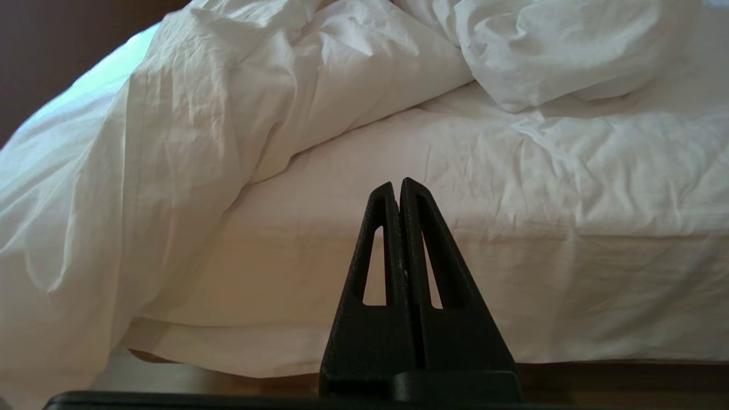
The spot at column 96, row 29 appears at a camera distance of 156.8 centimetres.
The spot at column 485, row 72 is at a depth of 48.9 centimetres.
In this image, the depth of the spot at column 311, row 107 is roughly 41.1 centimetres.
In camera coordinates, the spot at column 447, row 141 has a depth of 45.2 centimetres.
